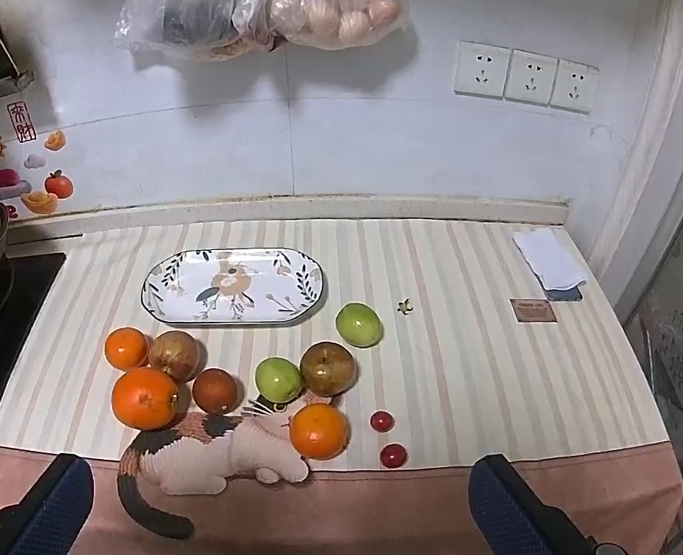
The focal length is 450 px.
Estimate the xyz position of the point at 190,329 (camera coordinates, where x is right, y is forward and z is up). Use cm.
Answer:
(-21.8, 63.0, -7.4)

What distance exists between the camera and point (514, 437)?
1.720ft

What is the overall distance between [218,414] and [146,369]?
10.7 centimetres

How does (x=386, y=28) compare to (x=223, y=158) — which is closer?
(x=386, y=28)

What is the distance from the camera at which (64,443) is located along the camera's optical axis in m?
0.48

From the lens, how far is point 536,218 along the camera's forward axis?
0.85m

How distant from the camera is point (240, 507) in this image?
44.5cm

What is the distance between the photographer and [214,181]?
774 mm

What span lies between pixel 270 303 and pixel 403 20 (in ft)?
1.48

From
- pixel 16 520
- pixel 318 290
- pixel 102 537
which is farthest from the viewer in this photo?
pixel 318 290

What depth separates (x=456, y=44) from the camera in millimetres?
625

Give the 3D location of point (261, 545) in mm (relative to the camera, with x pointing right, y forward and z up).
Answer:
(-79, 422, -288)

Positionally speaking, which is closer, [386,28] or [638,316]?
[386,28]

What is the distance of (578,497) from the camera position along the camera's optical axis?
46.0cm

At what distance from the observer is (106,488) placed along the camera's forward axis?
443mm

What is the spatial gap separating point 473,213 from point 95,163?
2.308 feet

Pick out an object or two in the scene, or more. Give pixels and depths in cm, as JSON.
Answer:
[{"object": "white cloth", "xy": [547, 263], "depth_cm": 74.5}, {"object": "empty patterned oval plate", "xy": [234, 287], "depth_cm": 68.6}]

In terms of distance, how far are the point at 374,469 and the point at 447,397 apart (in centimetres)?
14.1
